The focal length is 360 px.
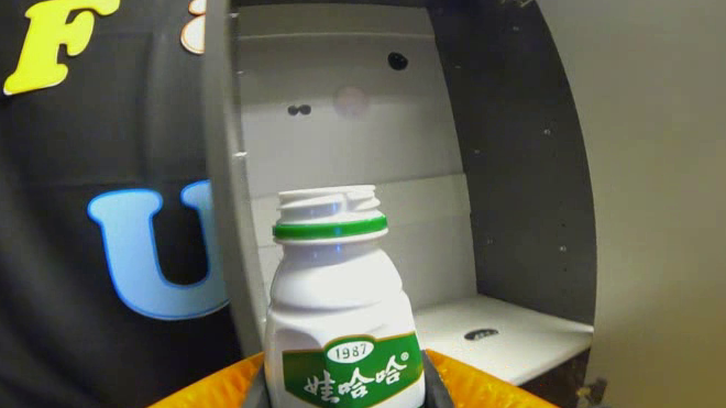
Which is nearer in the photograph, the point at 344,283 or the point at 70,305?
the point at 344,283

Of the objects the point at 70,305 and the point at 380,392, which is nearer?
the point at 380,392

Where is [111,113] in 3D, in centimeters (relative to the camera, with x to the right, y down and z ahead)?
(-23.6, -9.4, 25.9)

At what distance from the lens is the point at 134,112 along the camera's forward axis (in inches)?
10.54

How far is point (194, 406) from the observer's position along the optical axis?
94 mm

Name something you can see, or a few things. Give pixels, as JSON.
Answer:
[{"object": "cabinet", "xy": [402, 117]}]

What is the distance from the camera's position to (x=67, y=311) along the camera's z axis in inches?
9.19

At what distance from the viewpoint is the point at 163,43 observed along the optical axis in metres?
0.277

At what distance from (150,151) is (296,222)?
0.241m

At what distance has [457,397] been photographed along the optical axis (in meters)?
0.104

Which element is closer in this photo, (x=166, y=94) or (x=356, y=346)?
(x=356, y=346)

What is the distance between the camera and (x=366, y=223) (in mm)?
114

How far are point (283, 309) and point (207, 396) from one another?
0.164 ft

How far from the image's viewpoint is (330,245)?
0.115 m

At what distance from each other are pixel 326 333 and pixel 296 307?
14 mm

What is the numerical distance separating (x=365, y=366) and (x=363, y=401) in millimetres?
16

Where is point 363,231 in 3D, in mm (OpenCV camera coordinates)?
(0, 10, 114)

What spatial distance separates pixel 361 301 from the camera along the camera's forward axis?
115 mm
